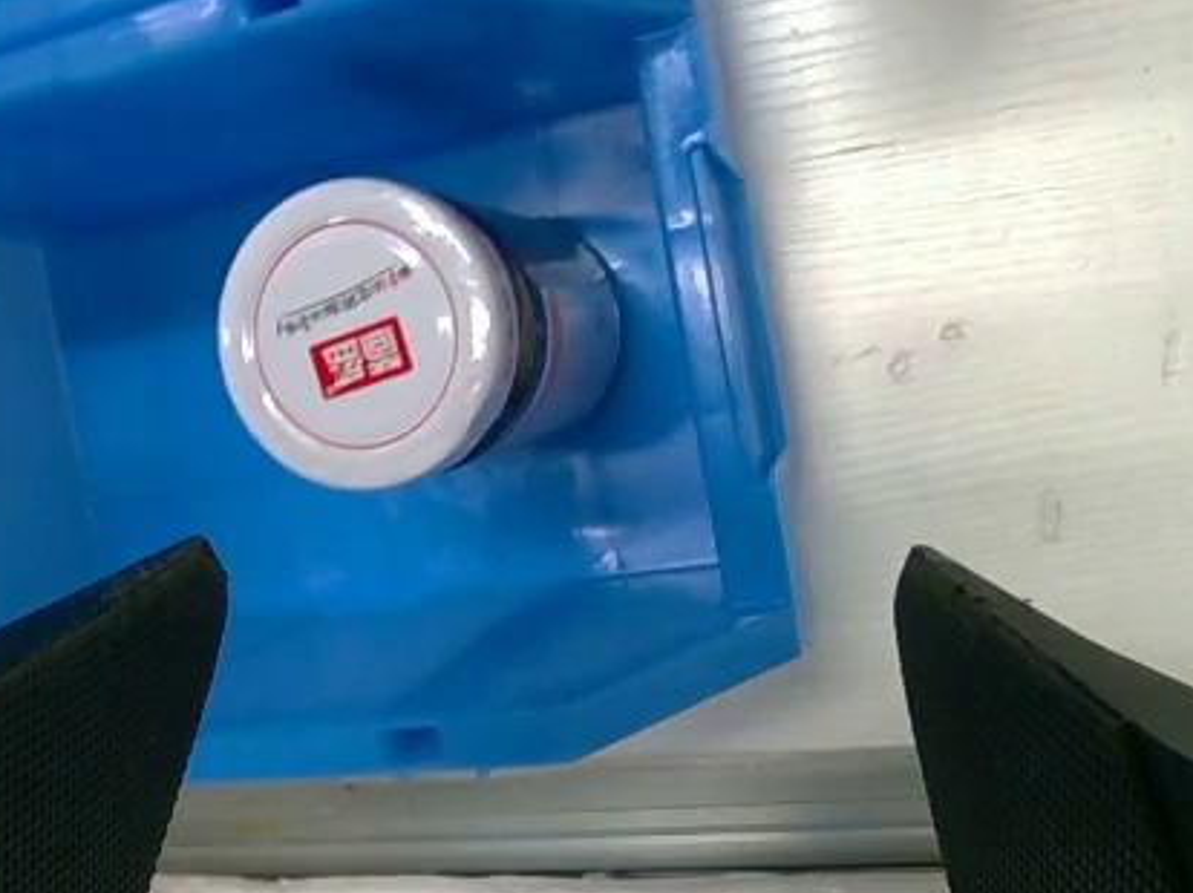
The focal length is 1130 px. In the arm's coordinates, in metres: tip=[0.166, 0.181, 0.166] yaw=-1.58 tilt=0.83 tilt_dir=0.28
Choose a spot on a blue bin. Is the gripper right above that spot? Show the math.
Blue bin: pixel (38, 7)
Spot straight below the gripper: (718, 479)
Gap right in the image ≈ -0.123 m
Gap up in the image ≈ 0.094 m
Image right, in the arm's axes = (cos(yaw), sin(yaw)) = (cos(-1.58), sin(-1.58)) = (-0.009, -1.000)
Image up, in the arm's axes = (-sin(yaw), cos(yaw)) = (1.000, -0.009)
Move = gap right × image right + gap up × image up = -0.123 × (-0.009, -1.000) + 0.094 × (1.000, -0.009) = (0.095, 0.122) m
Goal = tip + move = (0.166, 0.181) + (0.095, 0.122) = (0.261, 0.303) m
Distance to move = √(0.095² + 0.122²) = 0.155 m
Lined up (within 0.02 m)? 0.155 ≥ 0.02, so no
